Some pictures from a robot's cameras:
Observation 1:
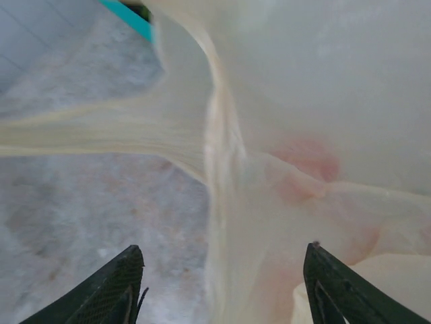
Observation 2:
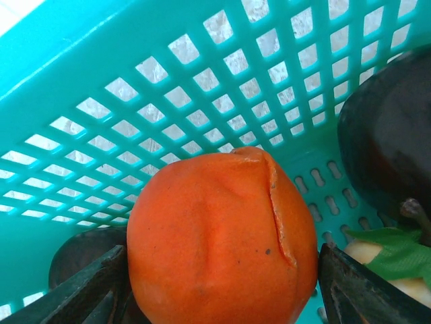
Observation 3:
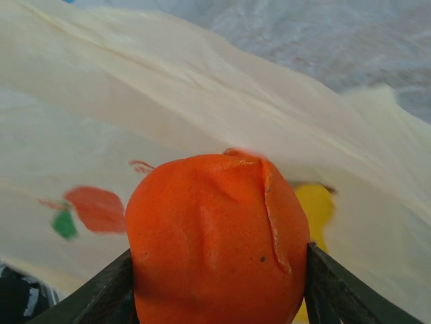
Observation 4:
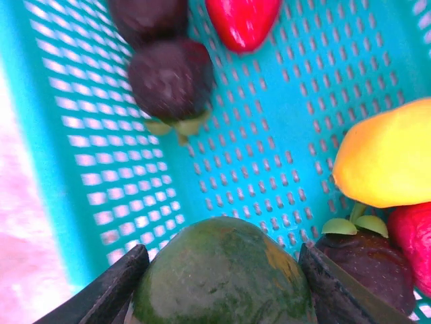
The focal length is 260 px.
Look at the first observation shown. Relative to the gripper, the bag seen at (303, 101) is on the right.
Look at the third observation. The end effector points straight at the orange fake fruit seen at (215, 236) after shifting zero centimetres left and two centimetres up.
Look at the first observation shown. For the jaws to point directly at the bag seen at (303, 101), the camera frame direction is up.
